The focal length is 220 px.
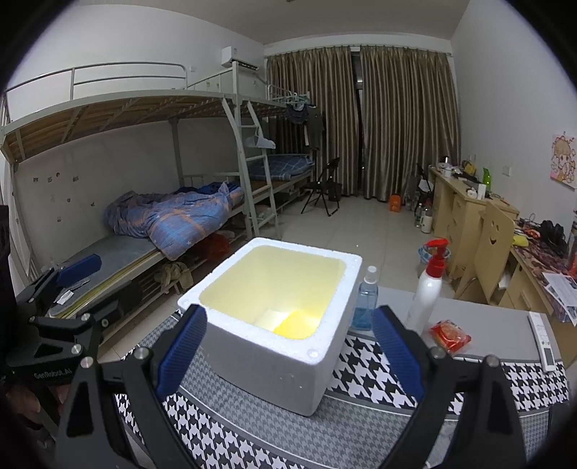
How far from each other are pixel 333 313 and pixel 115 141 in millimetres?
2372

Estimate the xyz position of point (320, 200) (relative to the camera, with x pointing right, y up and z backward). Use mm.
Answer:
(503, 738, -3487)

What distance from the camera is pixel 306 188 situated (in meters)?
3.327

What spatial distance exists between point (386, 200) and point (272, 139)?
7.551ft

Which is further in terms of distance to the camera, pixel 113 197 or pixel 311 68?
pixel 311 68

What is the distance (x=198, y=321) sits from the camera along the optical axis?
3.91 inches

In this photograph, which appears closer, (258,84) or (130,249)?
(130,249)

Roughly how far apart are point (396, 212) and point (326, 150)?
5.130ft

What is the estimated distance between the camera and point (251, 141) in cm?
191.8

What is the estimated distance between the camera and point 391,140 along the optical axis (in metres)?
2.930

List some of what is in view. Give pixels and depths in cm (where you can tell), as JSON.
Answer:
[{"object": "blue spray bottle", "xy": [364, 302], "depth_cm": 34.4}, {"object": "red packet", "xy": [448, 333], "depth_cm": 29.9}, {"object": "bunk bed", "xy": [133, 248], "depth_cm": 129.1}, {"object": "white remote", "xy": [542, 335]}]

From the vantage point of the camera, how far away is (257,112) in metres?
2.674

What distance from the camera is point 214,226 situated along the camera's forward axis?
1.454 meters

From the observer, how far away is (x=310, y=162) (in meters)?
3.461

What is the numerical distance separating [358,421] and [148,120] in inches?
100.79

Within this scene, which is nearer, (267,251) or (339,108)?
(267,251)

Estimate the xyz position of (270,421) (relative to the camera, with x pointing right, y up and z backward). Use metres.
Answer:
(-0.026, -0.238, -0.230)

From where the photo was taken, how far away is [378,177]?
332.6cm
